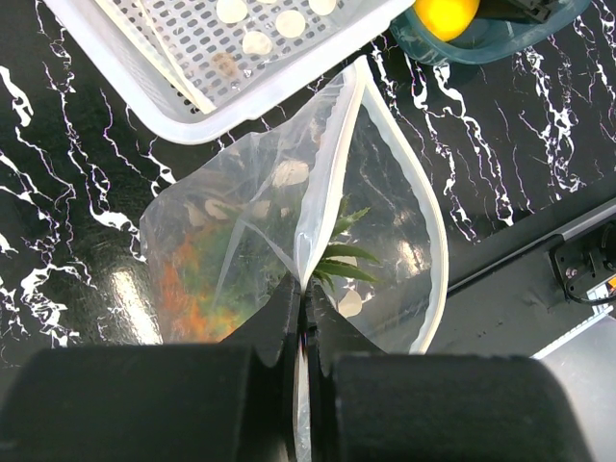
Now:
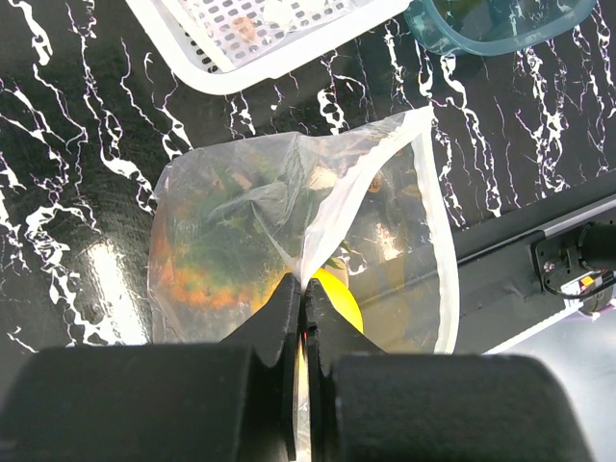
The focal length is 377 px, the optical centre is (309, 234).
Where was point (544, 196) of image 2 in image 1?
[559, 198]
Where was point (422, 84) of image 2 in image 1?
[415, 96]
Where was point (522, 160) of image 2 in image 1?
[531, 163]
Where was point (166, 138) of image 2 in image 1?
[155, 184]
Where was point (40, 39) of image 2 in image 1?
[20, 101]
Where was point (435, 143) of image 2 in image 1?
[435, 156]
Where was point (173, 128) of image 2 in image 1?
[161, 174]
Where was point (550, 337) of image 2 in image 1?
[580, 347]
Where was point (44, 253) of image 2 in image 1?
[42, 315]
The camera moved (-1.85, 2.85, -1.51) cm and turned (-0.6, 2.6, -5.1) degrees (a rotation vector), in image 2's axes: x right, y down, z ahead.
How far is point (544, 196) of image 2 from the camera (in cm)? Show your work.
Match in image 1: (559, 198)
Lens distortion: small
Corrected for the turn = (559, 198) rotated by (0.6, -2.6, 5.1) degrees = (538, 216)
Parallax in y = 216 − 196 = 20 px
Pixels from centre = 216 − 234 = -18 px
Depth = (focal length × move down − pixels from centre × move ahead) / parallax = (377 × 2.85 − (-18) × (-1.51)) / 20 = (1074.45 − 27.18) / 20 = 1047.27 / 20 = 52.4 cm
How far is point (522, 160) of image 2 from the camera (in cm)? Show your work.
Match in image 1: (531, 163)
Lens distortion: small
Corrected for the turn = (531, 163) rotated by (0.6, -2.6, 5.1) degrees = (514, 180)
Parallax in y = 180 − 160 = 20 px
Pixels from centre = 180 − 234 = -54 px
Depth = (focal length × move down − pixels from centre × move ahead) / parallax = (377 × 2.85 − (-54) × (-1.51)) / 20 = (1074.45 − 81.54) / 20 = 992.91 / 20 = 49.6 cm
